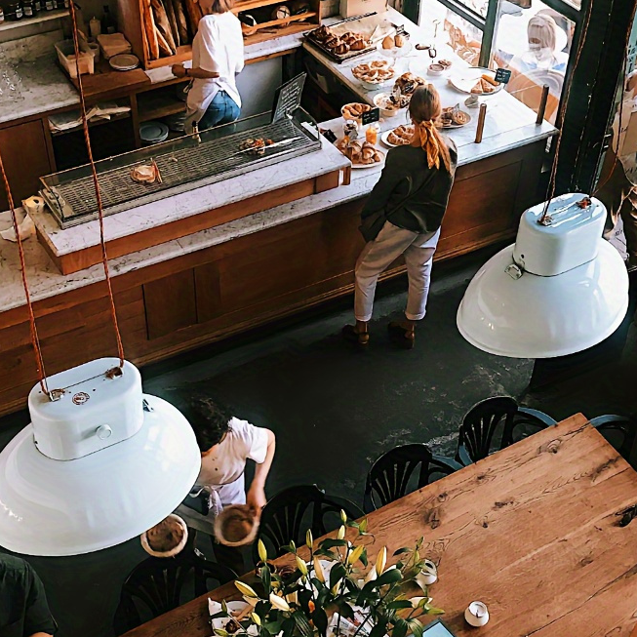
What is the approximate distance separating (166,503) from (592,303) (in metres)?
1.33

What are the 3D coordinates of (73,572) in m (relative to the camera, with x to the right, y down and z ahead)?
(-1.16, 1.20, 4.40)

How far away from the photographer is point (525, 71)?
20.6 ft

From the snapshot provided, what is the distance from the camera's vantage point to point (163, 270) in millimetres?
5067

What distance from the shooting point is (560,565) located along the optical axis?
3.59 metres

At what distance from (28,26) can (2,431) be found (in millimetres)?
2803

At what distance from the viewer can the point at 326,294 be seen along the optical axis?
586cm

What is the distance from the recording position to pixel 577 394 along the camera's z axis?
214 inches

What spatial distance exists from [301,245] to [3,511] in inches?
141

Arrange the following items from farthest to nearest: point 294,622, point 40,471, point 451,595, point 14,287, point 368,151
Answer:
point 368,151 → point 14,287 → point 451,595 → point 294,622 → point 40,471

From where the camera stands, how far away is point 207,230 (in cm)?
518

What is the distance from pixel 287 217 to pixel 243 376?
0.95 m

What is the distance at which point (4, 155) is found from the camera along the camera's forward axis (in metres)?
5.94

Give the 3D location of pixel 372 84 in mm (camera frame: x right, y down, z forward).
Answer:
(348, -1528, 6274)

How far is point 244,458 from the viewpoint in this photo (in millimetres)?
3795

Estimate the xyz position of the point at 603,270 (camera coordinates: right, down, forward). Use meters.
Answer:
(0.81, -0.13, 2.73)

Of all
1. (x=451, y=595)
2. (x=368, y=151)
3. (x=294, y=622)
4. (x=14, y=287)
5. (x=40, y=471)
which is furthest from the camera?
(x=368, y=151)

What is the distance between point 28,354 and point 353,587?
9.06 ft

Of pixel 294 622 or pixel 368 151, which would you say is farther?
pixel 368 151

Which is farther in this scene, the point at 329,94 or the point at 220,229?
the point at 329,94

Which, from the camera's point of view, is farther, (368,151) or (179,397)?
(368,151)

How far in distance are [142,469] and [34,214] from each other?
124 inches

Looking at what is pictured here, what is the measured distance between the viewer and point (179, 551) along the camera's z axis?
3.63 meters
